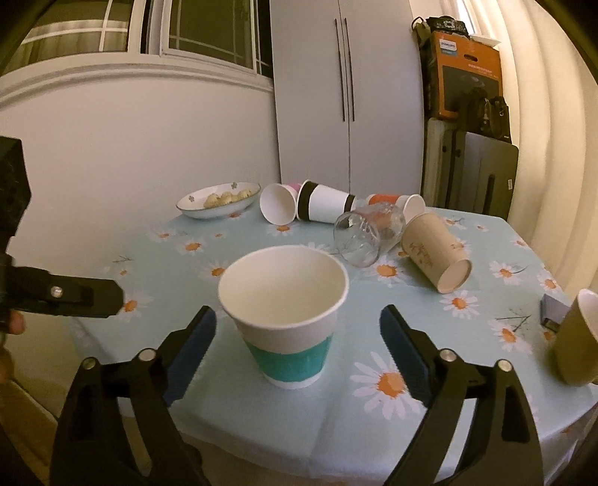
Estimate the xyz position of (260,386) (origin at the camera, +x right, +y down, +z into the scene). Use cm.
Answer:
(-2.8, 10.8, 15.6)

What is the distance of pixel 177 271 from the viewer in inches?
11.98

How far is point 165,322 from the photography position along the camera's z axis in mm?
216

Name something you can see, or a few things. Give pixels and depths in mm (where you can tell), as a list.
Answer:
- brown mug (578, 344)
- white cup (277, 204): 407 mm
- teal band (290, 360)
- brown cup (435, 254): 219 mm
- clear glass (368, 234)
- orange cup (393, 199): 326 mm

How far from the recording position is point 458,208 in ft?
2.919

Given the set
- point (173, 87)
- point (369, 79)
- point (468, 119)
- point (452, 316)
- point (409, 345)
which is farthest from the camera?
point (369, 79)

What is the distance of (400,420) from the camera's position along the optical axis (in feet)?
0.385

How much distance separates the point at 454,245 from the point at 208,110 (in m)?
1.064

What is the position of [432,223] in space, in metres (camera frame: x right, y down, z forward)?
(0.166, -0.031, 0.244)

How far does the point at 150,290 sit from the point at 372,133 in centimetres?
148.6

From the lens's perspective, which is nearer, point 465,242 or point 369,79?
point 465,242

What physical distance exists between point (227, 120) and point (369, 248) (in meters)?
1.051

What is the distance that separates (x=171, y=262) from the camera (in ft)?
1.073

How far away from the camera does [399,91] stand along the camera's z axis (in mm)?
1097

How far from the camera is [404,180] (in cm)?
138.6

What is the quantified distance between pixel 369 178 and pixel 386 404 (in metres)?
1.519

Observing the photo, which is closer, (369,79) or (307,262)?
(307,262)

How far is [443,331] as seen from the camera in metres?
0.181
